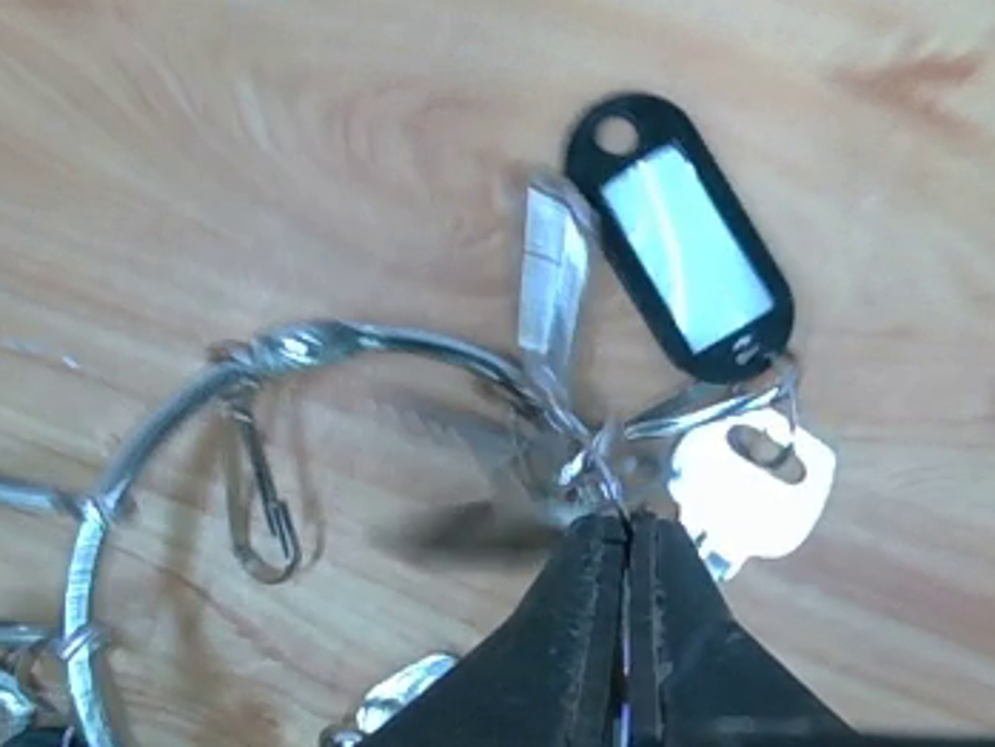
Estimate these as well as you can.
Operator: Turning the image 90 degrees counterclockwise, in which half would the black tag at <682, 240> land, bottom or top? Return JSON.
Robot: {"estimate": "top"}
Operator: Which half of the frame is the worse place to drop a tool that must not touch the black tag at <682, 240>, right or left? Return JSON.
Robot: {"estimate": "right"}
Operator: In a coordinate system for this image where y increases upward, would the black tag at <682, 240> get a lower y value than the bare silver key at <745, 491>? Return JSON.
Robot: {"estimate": "no"}
